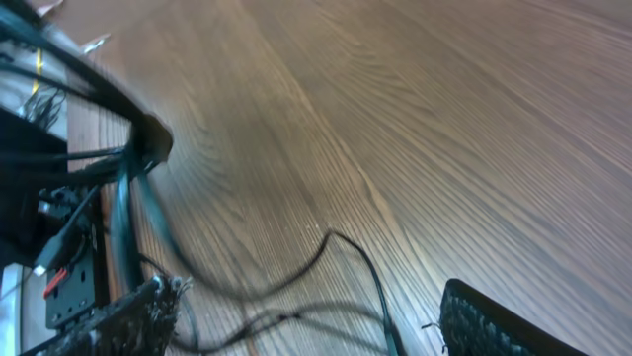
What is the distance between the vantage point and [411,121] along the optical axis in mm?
419

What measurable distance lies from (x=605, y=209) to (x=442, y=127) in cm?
18.0

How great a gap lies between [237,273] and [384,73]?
0.34 metres

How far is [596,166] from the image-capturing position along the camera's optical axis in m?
0.33

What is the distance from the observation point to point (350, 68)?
19.43 inches

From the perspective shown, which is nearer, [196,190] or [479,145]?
[479,145]

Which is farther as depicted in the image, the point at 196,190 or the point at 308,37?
the point at 308,37

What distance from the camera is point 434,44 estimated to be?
0.47 m

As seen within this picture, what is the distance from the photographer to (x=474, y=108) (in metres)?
0.40

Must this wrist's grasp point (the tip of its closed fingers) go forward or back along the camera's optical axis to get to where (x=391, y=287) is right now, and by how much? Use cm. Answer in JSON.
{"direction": "forward", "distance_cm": 23.5}

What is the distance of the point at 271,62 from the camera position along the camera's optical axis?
0.56m

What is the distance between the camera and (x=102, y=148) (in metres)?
0.58

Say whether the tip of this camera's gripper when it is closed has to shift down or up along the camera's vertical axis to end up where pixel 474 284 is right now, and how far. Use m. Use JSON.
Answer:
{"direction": "down", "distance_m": 0.070}

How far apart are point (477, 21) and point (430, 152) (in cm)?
23.8

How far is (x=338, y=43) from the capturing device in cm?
53.0

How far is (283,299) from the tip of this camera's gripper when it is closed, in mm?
281

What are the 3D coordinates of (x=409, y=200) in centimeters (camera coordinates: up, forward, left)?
(-2.8, 36.9, -11.1)

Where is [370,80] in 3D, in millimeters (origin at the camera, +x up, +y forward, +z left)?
(141, 471, -85)

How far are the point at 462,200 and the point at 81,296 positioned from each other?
477mm

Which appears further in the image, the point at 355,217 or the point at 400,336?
the point at 355,217

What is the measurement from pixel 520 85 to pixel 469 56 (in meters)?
0.08

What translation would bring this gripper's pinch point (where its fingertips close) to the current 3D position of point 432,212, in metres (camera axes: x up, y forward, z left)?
(-0.005, 0.260, -0.132)

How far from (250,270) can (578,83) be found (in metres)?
0.45

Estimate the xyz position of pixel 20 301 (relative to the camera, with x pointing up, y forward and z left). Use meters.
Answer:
(-0.609, 1.553, 1.431)

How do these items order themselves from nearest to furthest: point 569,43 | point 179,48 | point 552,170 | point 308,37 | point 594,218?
point 594,218 → point 552,170 → point 569,43 → point 308,37 → point 179,48

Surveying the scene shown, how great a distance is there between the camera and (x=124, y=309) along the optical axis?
7.3 centimetres

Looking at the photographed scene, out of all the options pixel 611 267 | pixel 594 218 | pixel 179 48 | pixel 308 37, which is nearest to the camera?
pixel 611 267
